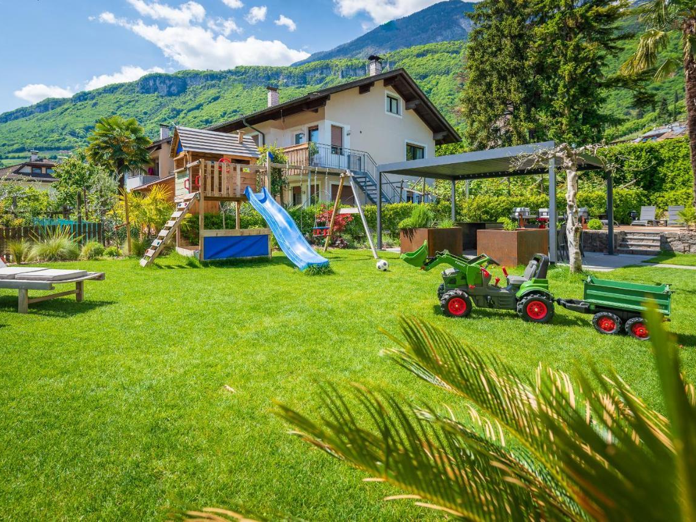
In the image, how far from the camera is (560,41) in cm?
2297

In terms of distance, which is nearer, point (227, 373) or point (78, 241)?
point (227, 373)

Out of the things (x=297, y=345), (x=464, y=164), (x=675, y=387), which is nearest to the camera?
(x=675, y=387)

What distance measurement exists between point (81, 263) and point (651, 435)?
12.6 m

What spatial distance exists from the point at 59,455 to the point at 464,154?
11014mm

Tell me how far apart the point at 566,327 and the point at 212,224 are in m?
12.9

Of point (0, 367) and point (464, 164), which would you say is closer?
point (0, 367)

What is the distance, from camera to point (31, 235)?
12560 millimetres

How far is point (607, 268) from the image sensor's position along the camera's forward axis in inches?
393

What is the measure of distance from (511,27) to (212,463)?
97.7 ft

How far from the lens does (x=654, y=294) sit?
4548mm

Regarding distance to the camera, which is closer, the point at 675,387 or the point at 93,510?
the point at 675,387

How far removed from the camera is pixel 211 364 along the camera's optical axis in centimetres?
385

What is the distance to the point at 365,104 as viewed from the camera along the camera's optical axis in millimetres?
23493

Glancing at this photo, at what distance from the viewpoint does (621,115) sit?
2864 inches

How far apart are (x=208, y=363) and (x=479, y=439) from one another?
3.24m

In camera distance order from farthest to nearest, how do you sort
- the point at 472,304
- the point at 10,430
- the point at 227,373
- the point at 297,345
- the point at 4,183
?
the point at 4,183 > the point at 472,304 > the point at 297,345 > the point at 227,373 > the point at 10,430

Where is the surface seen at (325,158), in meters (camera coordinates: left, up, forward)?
(1.16, 5.31, 21.57)

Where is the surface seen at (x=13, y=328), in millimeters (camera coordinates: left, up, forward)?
(3875, -782, 4873)

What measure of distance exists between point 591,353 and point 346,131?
66.7ft

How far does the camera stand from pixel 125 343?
4.44 meters

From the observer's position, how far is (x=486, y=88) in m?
27.0

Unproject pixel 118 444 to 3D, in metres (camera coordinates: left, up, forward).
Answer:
(1.42, -1.14, 2.60)
